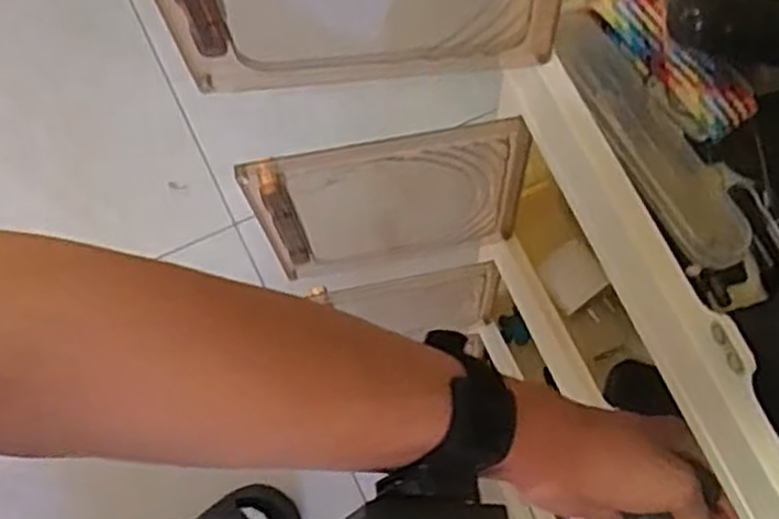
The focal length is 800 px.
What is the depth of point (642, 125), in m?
0.35
